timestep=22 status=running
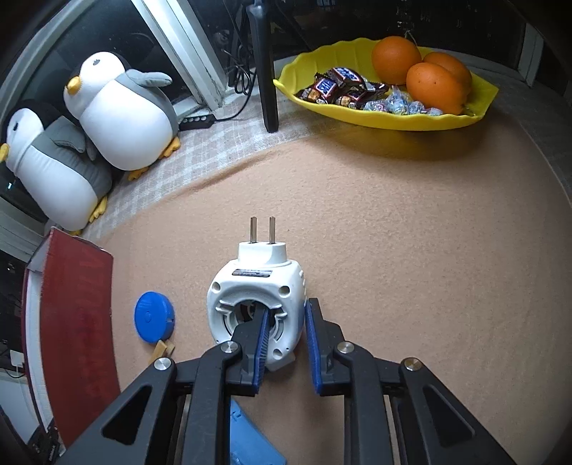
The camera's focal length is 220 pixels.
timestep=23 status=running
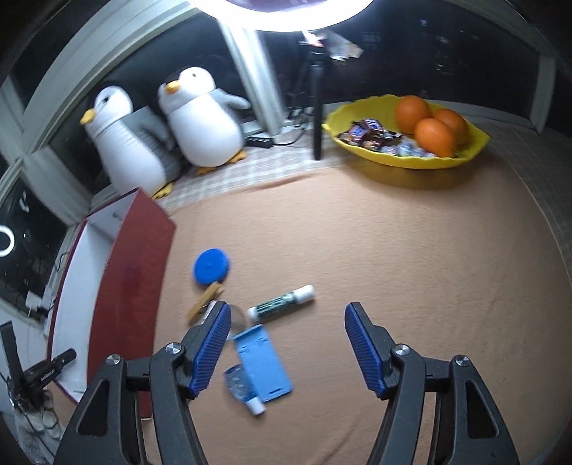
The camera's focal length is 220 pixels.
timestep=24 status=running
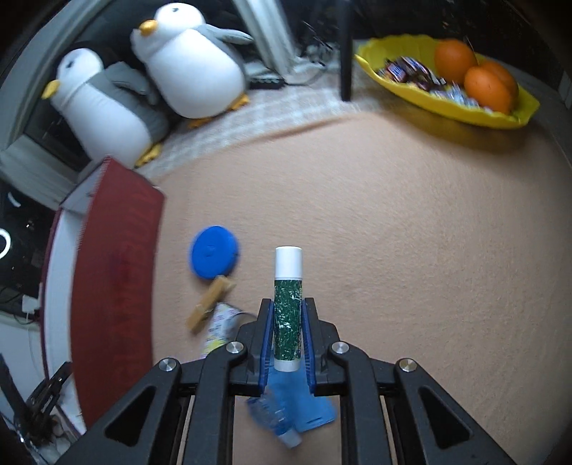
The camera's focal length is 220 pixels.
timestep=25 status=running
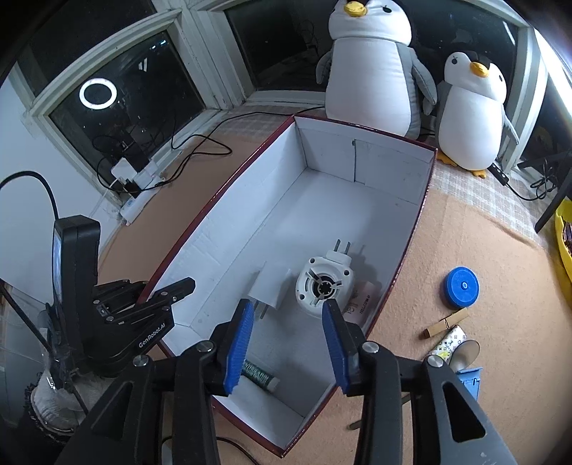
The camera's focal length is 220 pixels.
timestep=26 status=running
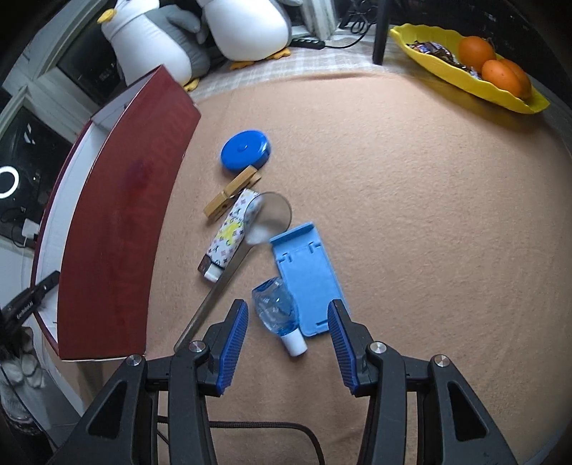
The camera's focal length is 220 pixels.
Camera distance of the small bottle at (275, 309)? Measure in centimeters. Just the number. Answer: 14.7
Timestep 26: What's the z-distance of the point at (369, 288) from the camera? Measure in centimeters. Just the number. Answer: 15.0
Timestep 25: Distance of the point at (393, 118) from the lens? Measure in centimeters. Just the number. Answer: 27.5
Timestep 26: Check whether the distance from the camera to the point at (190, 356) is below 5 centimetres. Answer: nope
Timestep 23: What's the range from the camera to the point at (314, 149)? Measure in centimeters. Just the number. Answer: 33.8
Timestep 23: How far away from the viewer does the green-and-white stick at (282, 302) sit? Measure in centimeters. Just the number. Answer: 22.2
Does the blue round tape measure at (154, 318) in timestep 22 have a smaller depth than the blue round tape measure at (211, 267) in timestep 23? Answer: yep
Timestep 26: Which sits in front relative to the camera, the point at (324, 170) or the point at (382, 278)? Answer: point at (382, 278)
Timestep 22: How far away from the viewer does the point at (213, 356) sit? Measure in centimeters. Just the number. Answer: 7.1
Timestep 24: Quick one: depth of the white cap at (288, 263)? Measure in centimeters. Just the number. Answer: 12.1
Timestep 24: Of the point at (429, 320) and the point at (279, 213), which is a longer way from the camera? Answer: point at (279, 213)
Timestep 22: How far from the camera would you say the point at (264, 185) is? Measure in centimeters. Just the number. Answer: 20.4
